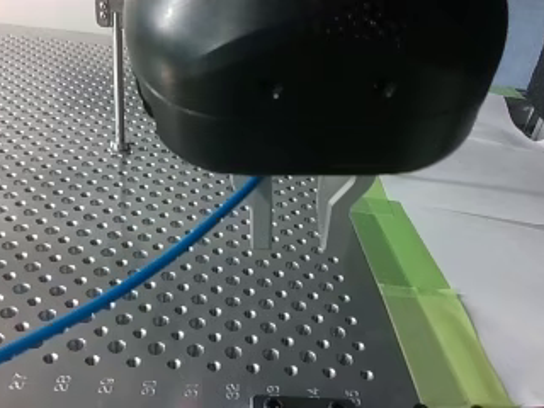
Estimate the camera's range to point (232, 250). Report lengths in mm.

Looks like 348 mm.

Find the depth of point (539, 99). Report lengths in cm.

It's 78.6 cm away.

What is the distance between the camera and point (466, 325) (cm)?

That's 31.6 cm.

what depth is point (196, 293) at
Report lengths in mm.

305 mm or so.

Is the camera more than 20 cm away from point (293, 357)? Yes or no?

Yes

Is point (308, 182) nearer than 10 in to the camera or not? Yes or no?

No

